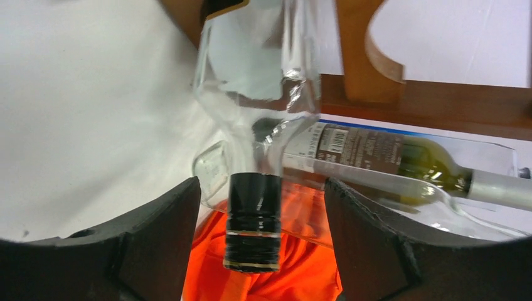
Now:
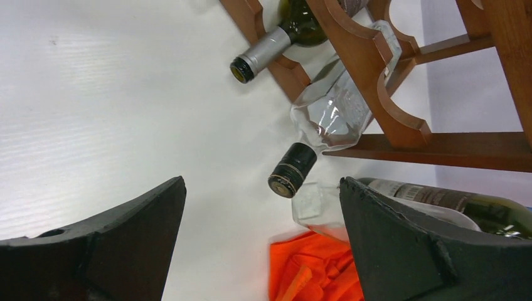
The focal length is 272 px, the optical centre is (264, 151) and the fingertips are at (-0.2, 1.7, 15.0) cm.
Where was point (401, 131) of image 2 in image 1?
[373, 81]
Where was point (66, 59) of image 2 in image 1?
out of view
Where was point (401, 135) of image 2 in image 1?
[370, 86]
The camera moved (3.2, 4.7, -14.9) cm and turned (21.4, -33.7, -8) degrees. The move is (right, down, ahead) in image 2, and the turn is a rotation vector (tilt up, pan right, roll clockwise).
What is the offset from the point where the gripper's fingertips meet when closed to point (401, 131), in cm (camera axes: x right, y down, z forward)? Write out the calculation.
Same point in image 1: (373, 81)
Lens distortion: small
With the camera's turn undone = (373, 81) rotated by (-21.4, 33.7, 8) degrees = (662, 219)
Shift in x = 662 - 401 = 261 px
Pixels from centre = 662 - 264 = 398 px
Depth = (focal length · move right - pixels from centre · move ahead) / shift = (272 · 3.2 - 398 · (-14.9)) / 261 = (870.4 - (-5930.2)) / 261 = 6800.6 / 261 = 26.1 cm
Right of the camera = (x - centre x) · depth / focal length = (401 - 264) · 26.1 / 272 = 13.1 cm
Down from the camera = (y - centre y) · depth / focal length = (131 - 151) · 26.1 / 272 = -1.9 cm
Offset = (right, down, depth) - fingertips = (13.1, -1.9, 26.1) - (-0.2, 1.7, 15.0) = (13.3, -3.6, 11.1) cm
Would closing now pinch that exact spot? no
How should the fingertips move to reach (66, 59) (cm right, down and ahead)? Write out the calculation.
Same point in image 1: out of view, so can't triangulate
Depth by eye ≈ 24.0 cm
Right of the camera ≈ -17.7 cm
Down from the camera ≈ -8.2 cm
Offset = (right, down, depth) - fingertips = (-17.7, -8.2, 24.0) - (-0.2, 1.7, 15.0) = (-17.5, -9.9, 9.0) cm
Would closing now pinch that exact spot? no
